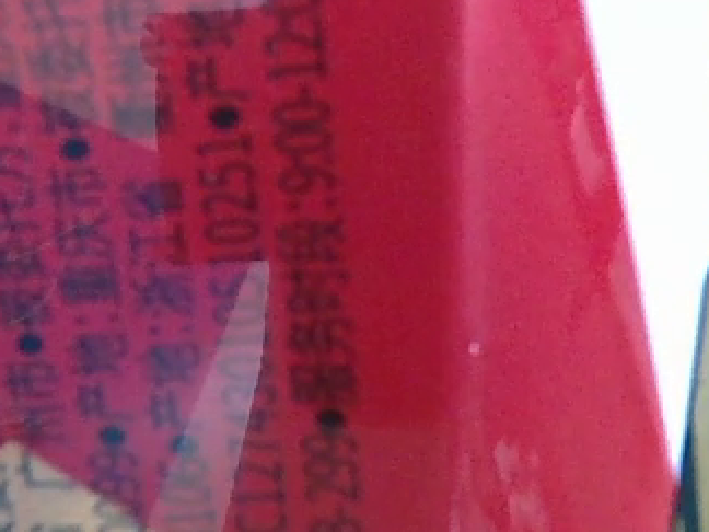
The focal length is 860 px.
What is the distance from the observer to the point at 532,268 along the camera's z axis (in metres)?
0.056

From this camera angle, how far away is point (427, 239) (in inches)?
2.12

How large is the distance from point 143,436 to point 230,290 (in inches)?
0.44

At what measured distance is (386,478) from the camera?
0.179 ft

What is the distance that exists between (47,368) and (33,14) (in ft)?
0.072

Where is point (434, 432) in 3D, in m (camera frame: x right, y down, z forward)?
(0.005, 0.011, 0.055)

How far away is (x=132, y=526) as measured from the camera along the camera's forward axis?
5.4 centimetres

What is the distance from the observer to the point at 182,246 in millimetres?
53

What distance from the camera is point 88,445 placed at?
5.4 cm

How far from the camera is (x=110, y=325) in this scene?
0.054 metres

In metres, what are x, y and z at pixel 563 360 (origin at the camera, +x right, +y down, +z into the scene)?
(0.014, 0.006, 0.057)

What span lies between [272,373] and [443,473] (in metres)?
0.013

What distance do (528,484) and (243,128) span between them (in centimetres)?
2.9

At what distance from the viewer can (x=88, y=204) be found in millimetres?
53

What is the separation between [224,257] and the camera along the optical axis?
0.053 meters

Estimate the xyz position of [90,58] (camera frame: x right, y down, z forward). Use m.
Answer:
(-0.016, -0.013, 0.052)
